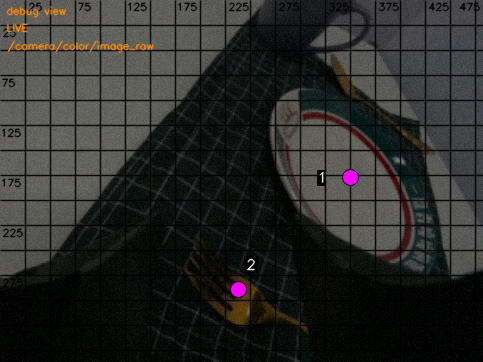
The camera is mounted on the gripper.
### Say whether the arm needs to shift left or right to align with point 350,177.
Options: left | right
right

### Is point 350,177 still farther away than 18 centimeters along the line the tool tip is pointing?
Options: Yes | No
No

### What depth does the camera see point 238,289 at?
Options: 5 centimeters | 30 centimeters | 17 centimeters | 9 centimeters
17 centimeters

